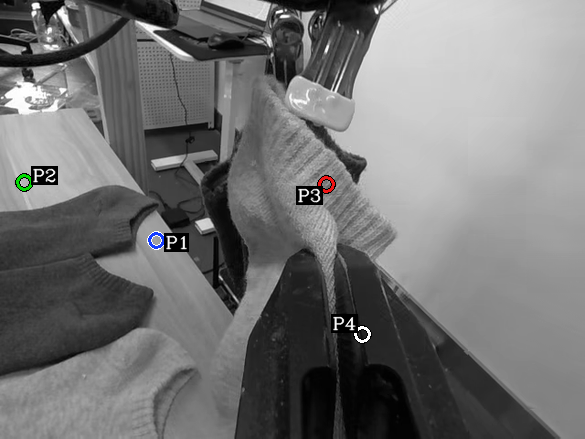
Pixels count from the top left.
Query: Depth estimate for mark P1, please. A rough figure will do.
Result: Somewhere near 0.36 m.
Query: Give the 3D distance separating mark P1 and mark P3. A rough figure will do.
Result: They're about 0.30 m apart.
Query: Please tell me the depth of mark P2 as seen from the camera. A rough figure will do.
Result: Approximately 0.40 m.
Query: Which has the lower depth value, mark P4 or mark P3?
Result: That's mark P4.
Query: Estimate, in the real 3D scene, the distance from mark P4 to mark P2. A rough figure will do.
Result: It's about 0.47 m.
